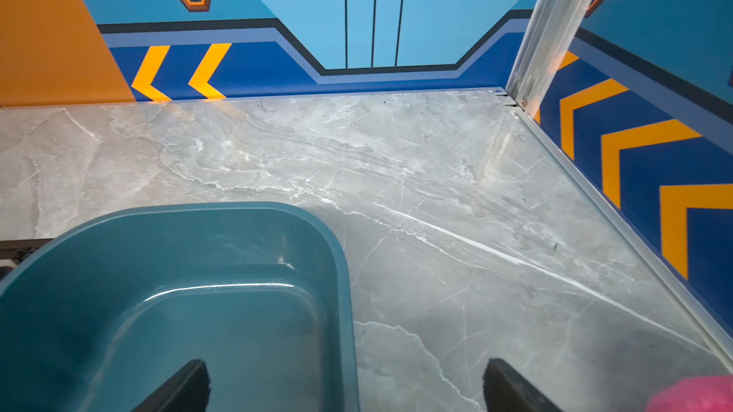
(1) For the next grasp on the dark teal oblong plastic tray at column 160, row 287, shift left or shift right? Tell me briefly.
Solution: My answer: left.
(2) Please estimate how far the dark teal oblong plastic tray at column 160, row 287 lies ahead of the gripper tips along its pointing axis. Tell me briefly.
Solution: About 8.8 cm along the axis.
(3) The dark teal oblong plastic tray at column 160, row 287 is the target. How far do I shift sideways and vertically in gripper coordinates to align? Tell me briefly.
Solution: Shift 12.2 cm left and 4.0 cm down.
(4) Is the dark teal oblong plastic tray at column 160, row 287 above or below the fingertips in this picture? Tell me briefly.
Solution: The dark teal oblong plastic tray at column 160, row 287 appears above the fingertips in the picture.
